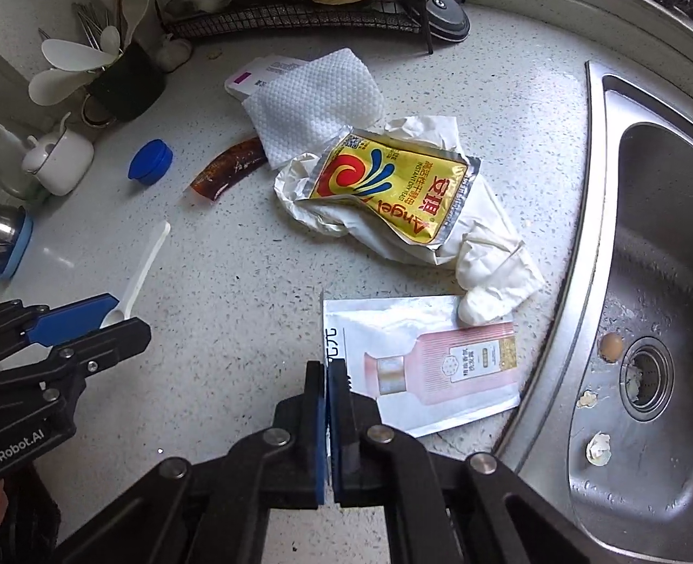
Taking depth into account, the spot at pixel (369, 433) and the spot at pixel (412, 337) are 2.9 inches apart.
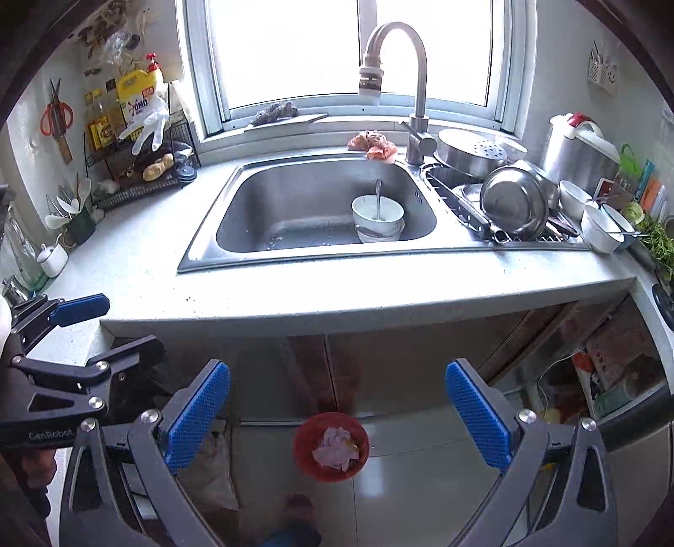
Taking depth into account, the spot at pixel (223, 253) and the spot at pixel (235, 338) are 5.0 inches apart.
